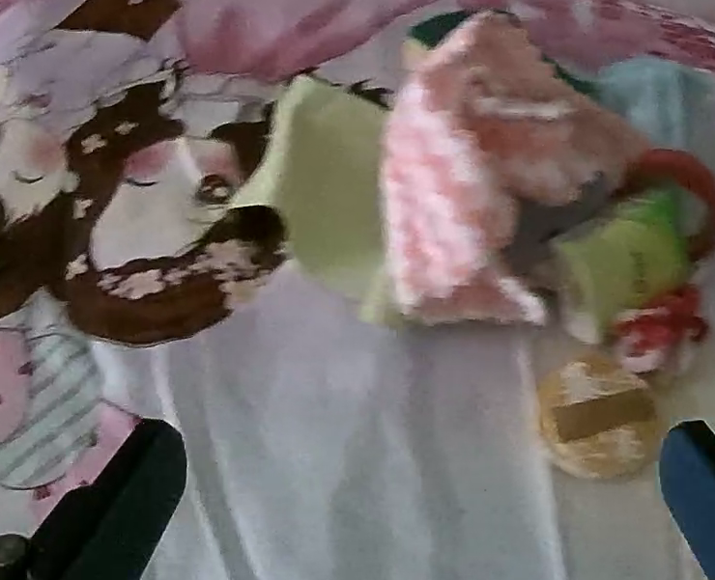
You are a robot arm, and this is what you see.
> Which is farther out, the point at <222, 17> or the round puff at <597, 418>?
The point at <222, 17>
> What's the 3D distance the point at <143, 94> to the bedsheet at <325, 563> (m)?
Roughly 0.276 m
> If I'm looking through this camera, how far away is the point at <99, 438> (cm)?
Roughly 22.1 cm
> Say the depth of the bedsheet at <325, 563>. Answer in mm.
Roughly 197 mm
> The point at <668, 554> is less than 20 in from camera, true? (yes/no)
Yes
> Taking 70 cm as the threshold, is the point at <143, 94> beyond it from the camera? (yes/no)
No
